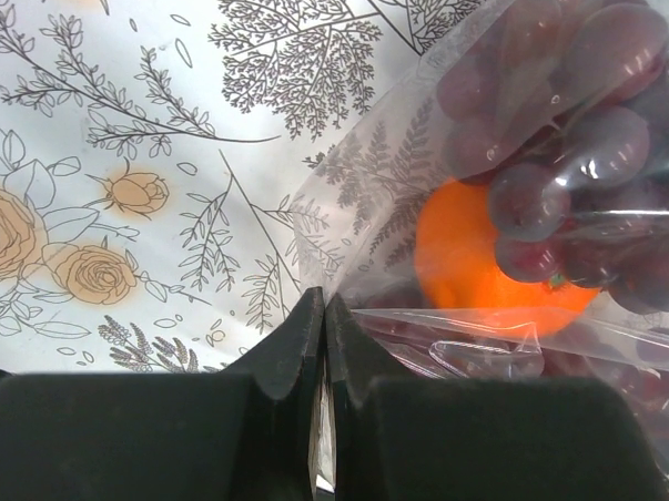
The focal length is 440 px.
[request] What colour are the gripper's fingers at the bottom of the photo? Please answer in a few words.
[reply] Black or dark grey.
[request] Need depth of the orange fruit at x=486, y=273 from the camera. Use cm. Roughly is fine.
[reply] 14 centimeters
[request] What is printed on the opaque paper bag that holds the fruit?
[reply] The bag is clear plastic, not opaque paper.
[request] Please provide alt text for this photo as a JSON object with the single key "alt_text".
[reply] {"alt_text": "A dark gripper at a clear plastic bag of grapes and an orange fruit, on a white surface with a floral pattern."}
